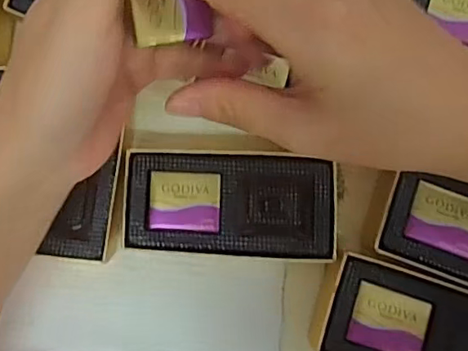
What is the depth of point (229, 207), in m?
0.277
